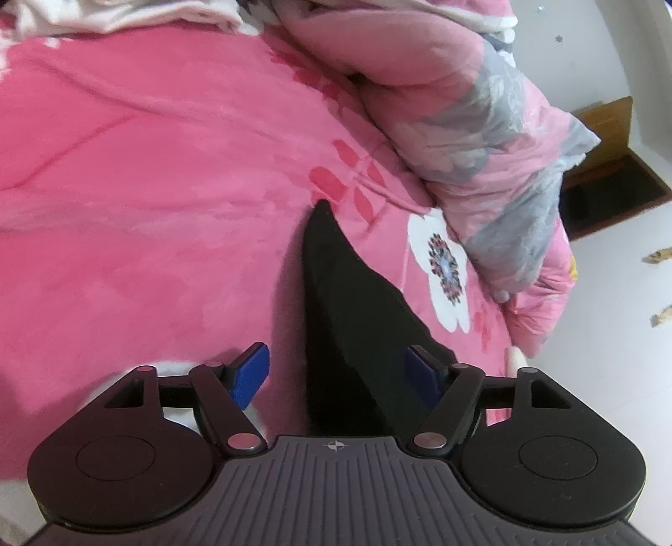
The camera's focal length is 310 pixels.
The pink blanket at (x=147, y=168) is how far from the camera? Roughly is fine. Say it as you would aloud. fourteen centimetres
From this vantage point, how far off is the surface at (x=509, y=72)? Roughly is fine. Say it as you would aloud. thirty-two centimetres
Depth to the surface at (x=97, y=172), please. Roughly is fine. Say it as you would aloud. twelve centimetres
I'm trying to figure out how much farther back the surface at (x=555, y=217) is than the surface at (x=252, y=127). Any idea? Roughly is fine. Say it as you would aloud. thirty-six centimetres
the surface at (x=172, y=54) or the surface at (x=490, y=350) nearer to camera the surface at (x=172, y=54)
